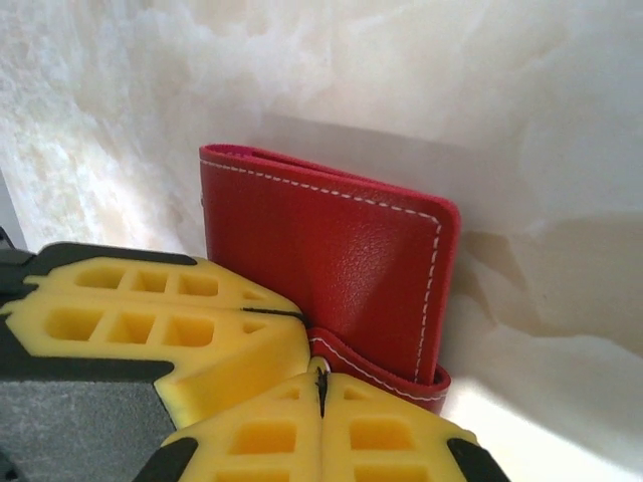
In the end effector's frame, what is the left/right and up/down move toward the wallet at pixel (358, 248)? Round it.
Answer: Right by 0.01 m, then up by 0.03 m
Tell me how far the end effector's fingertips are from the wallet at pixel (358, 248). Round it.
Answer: Approximately 0.04 m
